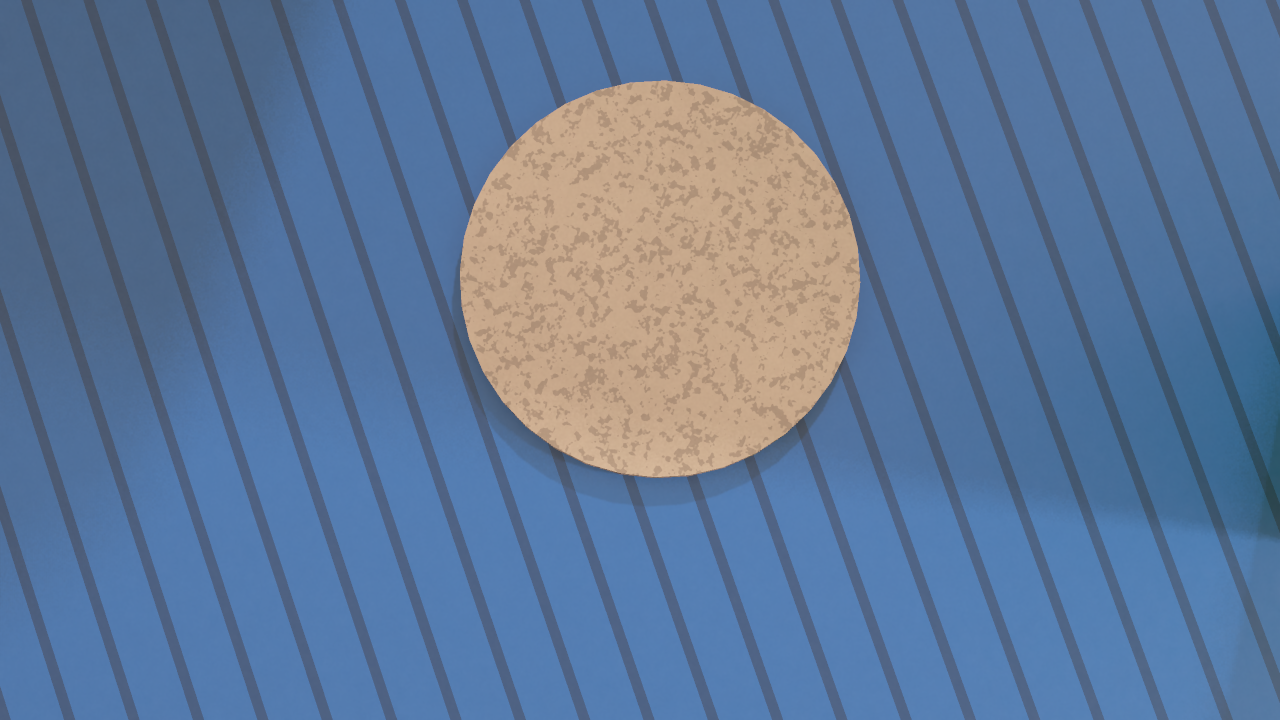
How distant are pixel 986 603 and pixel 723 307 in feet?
0.282

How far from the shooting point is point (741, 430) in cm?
52.5

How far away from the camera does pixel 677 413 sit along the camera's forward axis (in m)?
0.525

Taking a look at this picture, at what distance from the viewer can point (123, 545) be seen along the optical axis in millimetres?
526

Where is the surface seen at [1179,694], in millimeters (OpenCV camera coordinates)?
(117, 72, 523)

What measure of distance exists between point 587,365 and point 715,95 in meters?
0.066

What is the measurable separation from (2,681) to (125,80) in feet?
0.440

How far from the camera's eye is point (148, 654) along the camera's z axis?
0.523 m

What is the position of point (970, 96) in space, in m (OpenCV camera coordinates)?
(0.073, -0.058, 0.537)

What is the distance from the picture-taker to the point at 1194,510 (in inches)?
20.77

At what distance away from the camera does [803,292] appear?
20.80 inches

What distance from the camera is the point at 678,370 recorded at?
0.526 metres

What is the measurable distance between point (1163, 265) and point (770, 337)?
0.089 metres

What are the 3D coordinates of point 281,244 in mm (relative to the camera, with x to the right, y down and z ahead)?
(-79, -25, 533)

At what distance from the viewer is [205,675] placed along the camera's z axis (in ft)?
1.715

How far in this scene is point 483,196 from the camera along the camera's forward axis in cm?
53.0

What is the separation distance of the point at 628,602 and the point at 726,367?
0.181ft
